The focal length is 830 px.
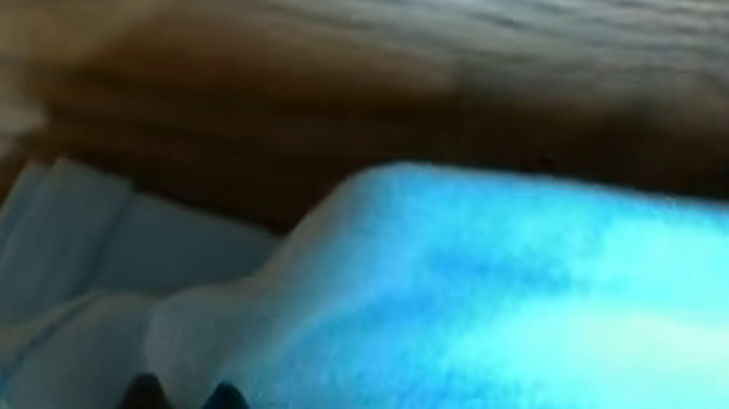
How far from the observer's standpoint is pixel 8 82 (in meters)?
0.152

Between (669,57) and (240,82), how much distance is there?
0.276 ft

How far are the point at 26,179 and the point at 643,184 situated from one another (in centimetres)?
12.7

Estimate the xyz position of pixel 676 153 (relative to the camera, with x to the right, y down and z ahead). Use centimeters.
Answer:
(6.2, -1.1, 18.4)

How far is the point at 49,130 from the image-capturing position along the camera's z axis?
0.515 ft

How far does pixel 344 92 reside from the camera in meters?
0.165

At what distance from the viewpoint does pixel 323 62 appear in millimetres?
162

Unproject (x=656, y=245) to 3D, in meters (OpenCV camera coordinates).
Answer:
(0.053, 0.007, 0.169)

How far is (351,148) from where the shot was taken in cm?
17.0

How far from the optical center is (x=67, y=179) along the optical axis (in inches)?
6.18

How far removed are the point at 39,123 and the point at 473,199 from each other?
0.277 feet

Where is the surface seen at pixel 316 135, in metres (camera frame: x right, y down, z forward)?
(-0.010, -0.014, 0.168)

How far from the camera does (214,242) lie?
164 millimetres

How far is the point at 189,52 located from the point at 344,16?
31mm

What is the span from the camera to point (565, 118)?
176 millimetres

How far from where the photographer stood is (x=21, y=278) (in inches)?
5.80
